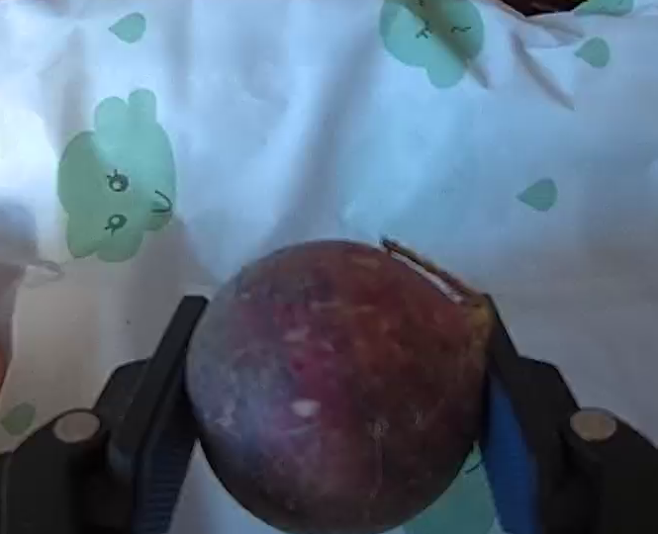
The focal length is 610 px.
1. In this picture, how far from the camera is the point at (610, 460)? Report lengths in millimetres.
approx. 74 mm
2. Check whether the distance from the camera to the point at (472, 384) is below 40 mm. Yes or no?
no
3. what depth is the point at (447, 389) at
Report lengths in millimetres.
approx. 89 mm
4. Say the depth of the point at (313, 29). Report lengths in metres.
approx. 0.196 m
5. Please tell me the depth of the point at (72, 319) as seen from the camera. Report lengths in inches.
approx. 7.0 in
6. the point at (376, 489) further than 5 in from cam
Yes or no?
no
